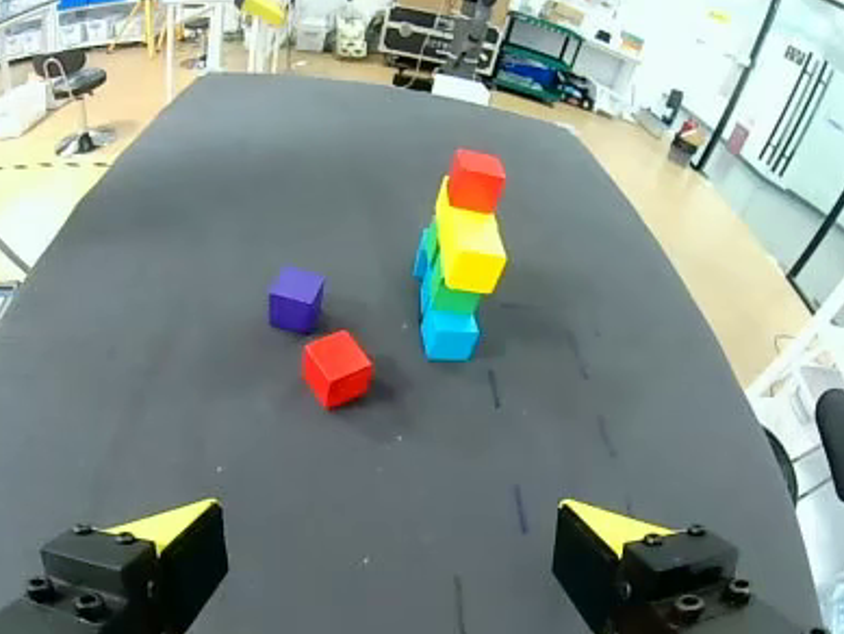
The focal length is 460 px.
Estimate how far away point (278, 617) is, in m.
0.189
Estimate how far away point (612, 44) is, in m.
3.541
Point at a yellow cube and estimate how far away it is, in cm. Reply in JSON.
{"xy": [467, 233], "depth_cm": 27.4}
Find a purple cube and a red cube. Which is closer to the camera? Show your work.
Purple cube: at (293, 298), depth ≈ 28.8 cm
Red cube: at (337, 368), depth ≈ 26.1 cm
Compare the depths: 26.1 < 28.8
Closer to the camera: red cube
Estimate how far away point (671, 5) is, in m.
3.106
